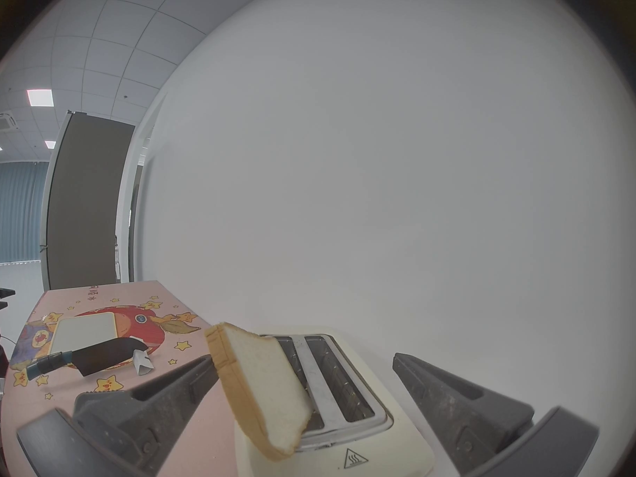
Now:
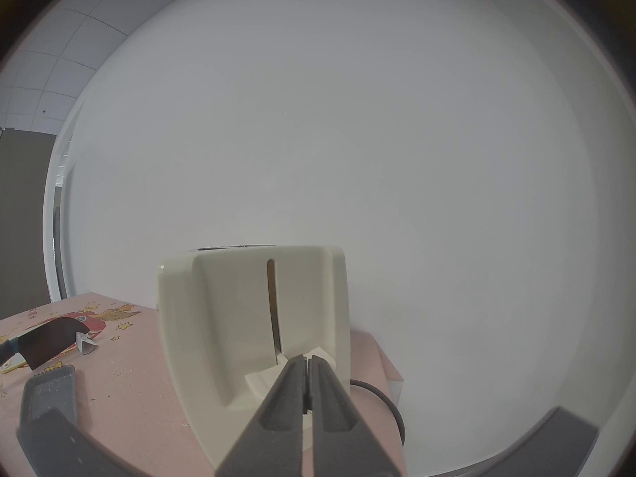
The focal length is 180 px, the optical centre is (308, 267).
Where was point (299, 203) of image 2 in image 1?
[393, 292]
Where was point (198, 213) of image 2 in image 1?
[275, 263]
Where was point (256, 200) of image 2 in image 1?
[343, 273]
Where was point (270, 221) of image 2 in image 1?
[355, 302]
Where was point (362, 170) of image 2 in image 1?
[474, 270]
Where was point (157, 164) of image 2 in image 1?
[236, 191]
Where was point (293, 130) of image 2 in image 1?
[402, 195]
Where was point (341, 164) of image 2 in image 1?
[452, 257]
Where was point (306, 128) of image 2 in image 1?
[419, 196]
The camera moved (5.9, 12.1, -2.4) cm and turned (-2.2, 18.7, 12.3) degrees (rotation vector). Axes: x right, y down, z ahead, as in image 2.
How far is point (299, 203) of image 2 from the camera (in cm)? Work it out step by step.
Same point in image 1: (393, 292)
Lens distortion: small
With the camera's turn undone = (393, 292) rotated by (2.2, -18.7, -12.3) degrees = (331, 272)
Shift in y = 272 − 203 = 69 px
Pixels from centre = 272 − 267 = 5 px
Depth = (focal length × move down − pixels from centre × move ahead) ÷ shift = (180 × 12.1 − 5 × (-2.4)) ÷ 69 = (2178 − (-12)) ÷ 69 = 2190 ÷ 69 = 31.7 cm
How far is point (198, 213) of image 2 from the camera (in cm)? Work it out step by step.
Same point in image 1: (275, 263)
Lens distortion: too large to triangulate
Estimated depth ≈ 34.3 cm
